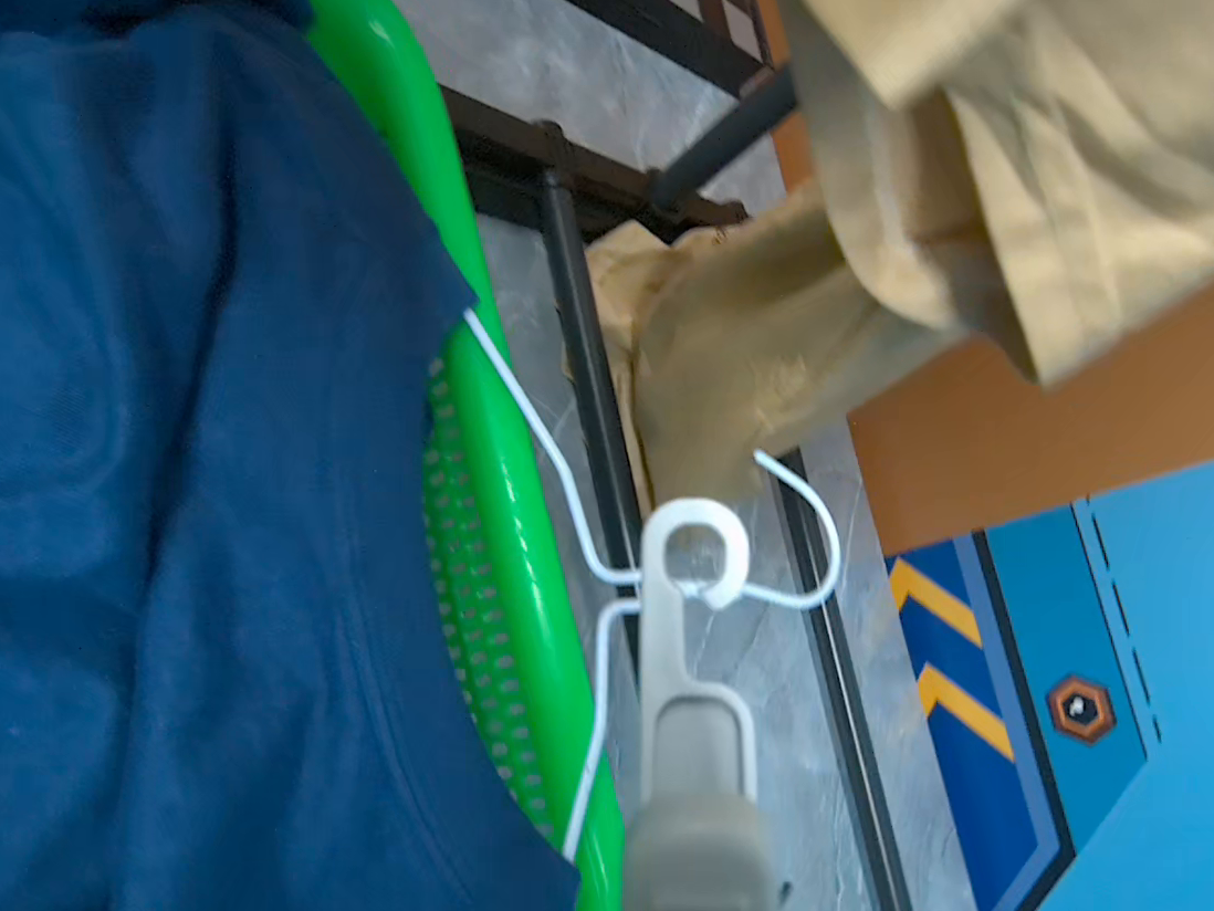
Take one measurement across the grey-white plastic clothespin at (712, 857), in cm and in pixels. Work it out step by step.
Real size ≈ 1.2 cm
Edges: (625, 857), (771, 857)
Size in pixels = 771 − 625 = 146 px
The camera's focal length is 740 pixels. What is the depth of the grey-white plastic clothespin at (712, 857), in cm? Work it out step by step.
Depth = focal length × real size ÷ size in pixels = 740 × 1.2 ÷ 146 = 6.1 cm
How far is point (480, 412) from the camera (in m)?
0.243
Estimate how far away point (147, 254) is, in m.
0.163
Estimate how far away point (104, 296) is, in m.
0.150
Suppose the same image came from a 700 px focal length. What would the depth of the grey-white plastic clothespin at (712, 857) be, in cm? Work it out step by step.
Depth = focal length × real size ÷ size in pixels = 700 × 1.2 ÷ 146 = 5.8 cm
